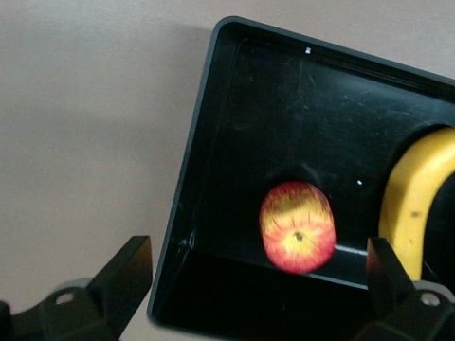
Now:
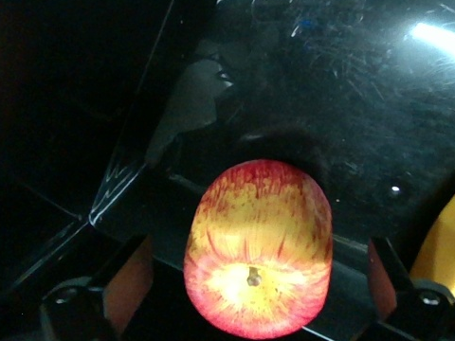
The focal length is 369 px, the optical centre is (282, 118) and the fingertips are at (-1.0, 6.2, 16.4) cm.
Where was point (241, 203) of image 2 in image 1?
[284, 203]
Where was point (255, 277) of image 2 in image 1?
[300, 236]
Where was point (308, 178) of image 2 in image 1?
[312, 186]
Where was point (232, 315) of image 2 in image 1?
[293, 260]
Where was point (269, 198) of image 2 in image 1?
[297, 197]
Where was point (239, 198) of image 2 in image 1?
[282, 202]
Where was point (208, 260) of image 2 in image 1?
[276, 233]
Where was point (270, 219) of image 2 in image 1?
[301, 206]
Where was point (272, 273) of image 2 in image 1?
[307, 232]
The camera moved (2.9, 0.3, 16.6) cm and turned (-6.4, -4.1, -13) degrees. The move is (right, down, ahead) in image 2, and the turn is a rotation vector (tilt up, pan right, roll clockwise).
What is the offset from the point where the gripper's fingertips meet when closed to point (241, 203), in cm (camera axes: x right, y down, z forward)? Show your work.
Match in image 1: (284, 203)
Lens distortion: small
Corrected for the turn = (284, 203) rotated by (6.4, 4.1, 13) degrees = (296, 162)
Parallax in x = 296 - 241 = 55 px
Pixels from centre = 296 - 282 = 14 px
Depth = (focal length * move right - pixels from centre * move ahead) / parallax = (369 * 2.9 - 14 * 16.6) / 55 = (1070.1 - 232.4) / 55 = 837.7 / 55 = 15.2 cm
Right of the camera = (x - centre x) * depth / focal length = (241 - 282) * 15.2 / 369 = -1.7 cm
Down from the camera = (y - centre y) * depth / focal length = (203 - 118) * 15.2 / 369 = 3.5 cm
Offset = (right, down, depth) - fingertips = (-1.7, 3.5, 15.2) - (-1.0, 6.2, 16.4) = (-0.7, -2.7, -1.2) cm
Between the fingers? no
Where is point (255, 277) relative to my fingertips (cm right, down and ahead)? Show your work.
Match in image 1: (300, 236)
Lens distortion: small
Corrected for the turn = (300, 236) rotated by (6.4, 4.1, 13) degrees = (304, 197)
Parallax in y = 197 - 277 = -80 px
Pixels from centre = 197 - 118 = 79 px
Depth = (focal length * move down - pixels from centre * move ahead) / parallax = (369 * 0.3 - 79 * 16.6) / (-80) = (110.7 - 1311.4) / (-80) = -1200.7 / (-80) = 15.0 cm
Right of the camera = (x - centre x) * depth / focal length = (255 - 282) * 15.0 / 369 = -1.1 cm
Down from the camera = (y - centre y) * depth / focal length = (277 - 118) * 15.0 / 369 = 6.5 cm
Offset = (right, down, depth) - fingertips = (-1.1, 6.5, 15.0) - (-1.0, 6.2, 16.4) = (-0.1, 0.3, -1.4) cm
Between the fingers? yes
